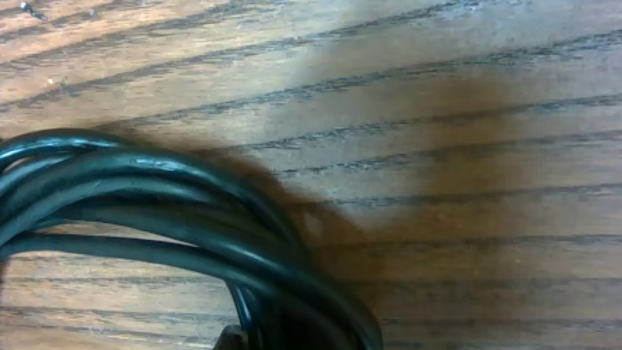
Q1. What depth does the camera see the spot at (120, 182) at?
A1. ~9.6 centimeters

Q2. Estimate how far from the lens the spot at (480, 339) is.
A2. ~9.4 centimeters

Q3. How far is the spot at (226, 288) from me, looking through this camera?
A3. ~10.4 centimeters

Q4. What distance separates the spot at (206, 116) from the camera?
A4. ~9.9 centimeters

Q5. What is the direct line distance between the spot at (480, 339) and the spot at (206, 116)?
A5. ~7.4 centimeters

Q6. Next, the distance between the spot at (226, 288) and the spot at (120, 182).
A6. ~3.4 centimeters

